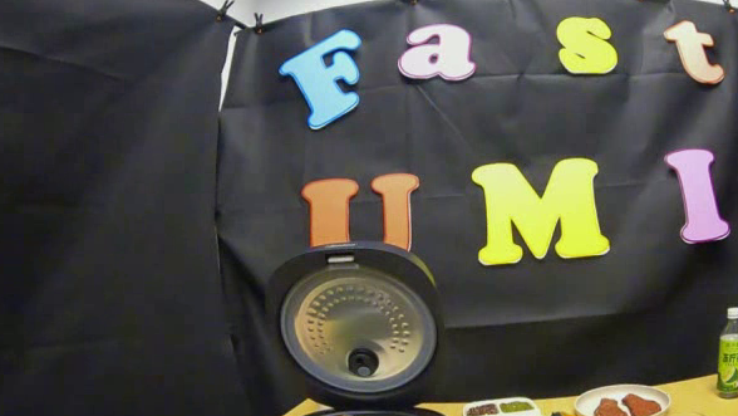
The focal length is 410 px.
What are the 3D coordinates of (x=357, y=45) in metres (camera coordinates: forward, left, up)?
(1.176, 0.062, 0.577)

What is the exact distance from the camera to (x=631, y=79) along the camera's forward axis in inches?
36.29

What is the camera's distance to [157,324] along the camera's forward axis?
87.8cm

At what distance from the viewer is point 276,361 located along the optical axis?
1.029 m

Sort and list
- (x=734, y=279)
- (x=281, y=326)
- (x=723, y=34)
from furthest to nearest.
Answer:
(x=723, y=34) > (x=734, y=279) > (x=281, y=326)

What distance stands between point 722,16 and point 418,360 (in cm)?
156.3

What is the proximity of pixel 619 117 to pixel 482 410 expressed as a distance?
3.009 feet

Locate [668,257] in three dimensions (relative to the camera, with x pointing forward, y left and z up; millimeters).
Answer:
(788, -736, -124)

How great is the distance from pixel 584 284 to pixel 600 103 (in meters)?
0.567

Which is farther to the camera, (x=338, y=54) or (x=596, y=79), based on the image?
(x=338, y=54)

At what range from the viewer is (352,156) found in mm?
1095

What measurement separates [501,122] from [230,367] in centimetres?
107.0

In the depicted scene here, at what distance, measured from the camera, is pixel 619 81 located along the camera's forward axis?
3.059ft

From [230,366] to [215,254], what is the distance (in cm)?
35.6

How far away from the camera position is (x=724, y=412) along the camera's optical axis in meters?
0.402

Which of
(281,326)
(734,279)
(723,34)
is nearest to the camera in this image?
(281,326)

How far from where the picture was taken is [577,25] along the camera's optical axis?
1000 millimetres

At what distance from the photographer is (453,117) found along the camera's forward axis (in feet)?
3.434

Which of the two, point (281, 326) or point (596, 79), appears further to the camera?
point (596, 79)

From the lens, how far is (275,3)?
4.951ft

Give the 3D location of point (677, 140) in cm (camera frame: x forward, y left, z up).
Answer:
(84.9, -82.1, 24.3)

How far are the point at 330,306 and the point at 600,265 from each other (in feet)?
2.358
